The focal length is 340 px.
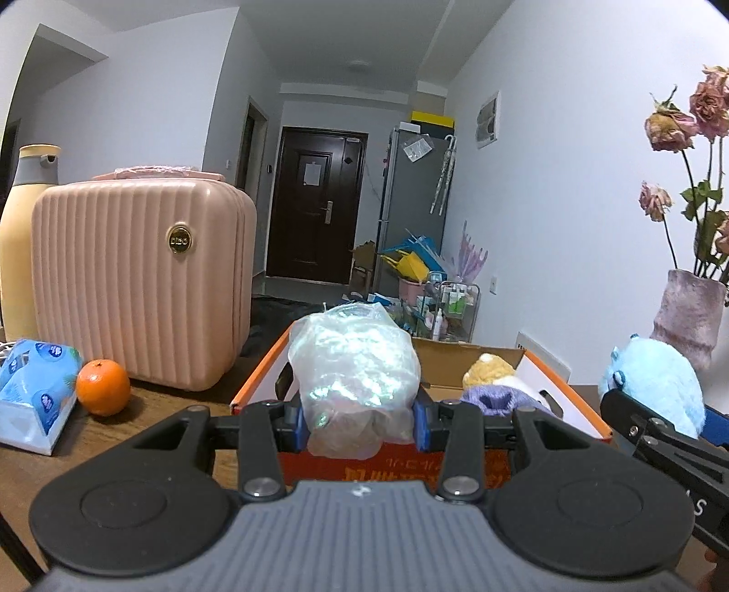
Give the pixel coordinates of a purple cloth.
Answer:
[495,399]

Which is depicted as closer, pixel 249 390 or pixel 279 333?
pixel 249 390

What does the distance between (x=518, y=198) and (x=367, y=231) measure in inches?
125.56

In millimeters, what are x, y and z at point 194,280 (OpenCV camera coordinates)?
(-163, -23, 301)

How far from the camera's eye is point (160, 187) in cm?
27.6

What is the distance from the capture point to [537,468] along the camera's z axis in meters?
0.06

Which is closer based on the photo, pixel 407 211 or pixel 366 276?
pixel 407 211

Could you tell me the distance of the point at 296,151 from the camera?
167.04 inches

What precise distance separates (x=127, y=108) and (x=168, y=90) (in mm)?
434

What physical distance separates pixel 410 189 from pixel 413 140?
0.43 metres

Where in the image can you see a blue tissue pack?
(34, 394)

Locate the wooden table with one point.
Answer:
(182,403)

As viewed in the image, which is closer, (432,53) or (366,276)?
(432,53)

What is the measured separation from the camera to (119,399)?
266 mm

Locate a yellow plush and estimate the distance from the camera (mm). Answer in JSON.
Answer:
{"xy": [488, 367], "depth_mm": 352}

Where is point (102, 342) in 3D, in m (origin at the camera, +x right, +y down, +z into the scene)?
(-0.302, 0.045, 0.309)

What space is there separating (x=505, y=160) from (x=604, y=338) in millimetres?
1212

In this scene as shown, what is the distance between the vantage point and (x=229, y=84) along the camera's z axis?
2.24 metres

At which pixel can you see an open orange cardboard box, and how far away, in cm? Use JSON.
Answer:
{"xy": [565, 396], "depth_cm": 32.1}

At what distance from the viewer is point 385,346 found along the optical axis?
12.2 cm

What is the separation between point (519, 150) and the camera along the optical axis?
147.8cm

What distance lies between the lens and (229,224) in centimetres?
31.6

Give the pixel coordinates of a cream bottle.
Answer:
(21, 237)
